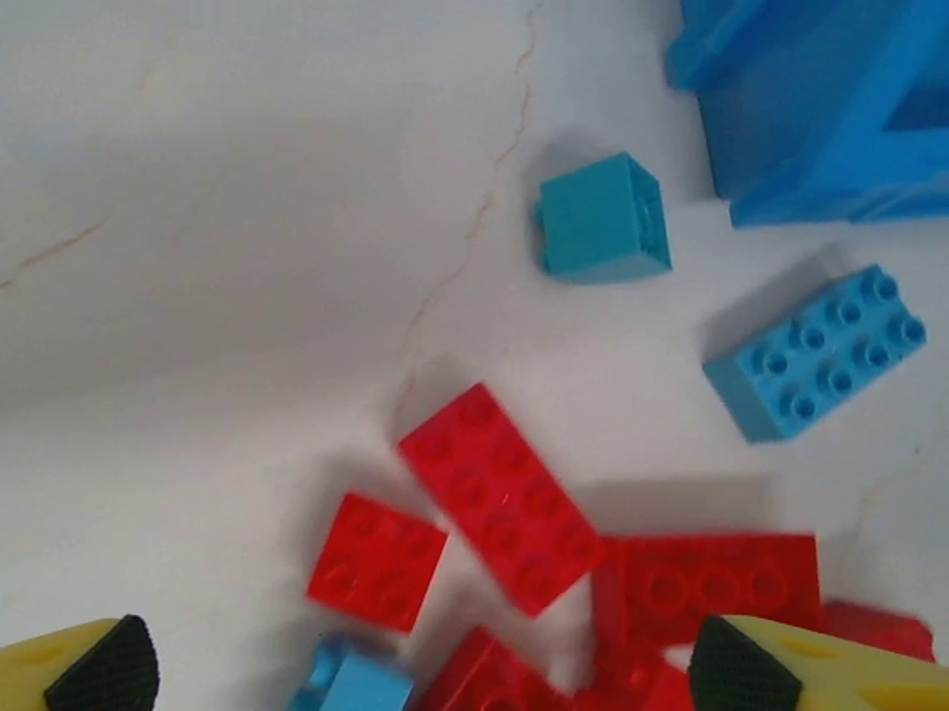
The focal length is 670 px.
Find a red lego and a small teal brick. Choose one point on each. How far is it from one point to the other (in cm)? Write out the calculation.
Red lego: pixel (467, 454), depth ≈ 19.1 cm
Small teal brick: pixel (786, 378), depth ≈ 20.8 cm
Difference across the image ≈ 10.5 cm
Depth difference = 20.8 − 19.1 = 1.7 cm
Straight-line distance = √(difference across the image² + depth difference²) = √(10.5² + 1.7²) = 10.6 cm
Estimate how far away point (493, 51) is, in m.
0.227
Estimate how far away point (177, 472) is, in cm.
19.8
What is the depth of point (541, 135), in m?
0.226
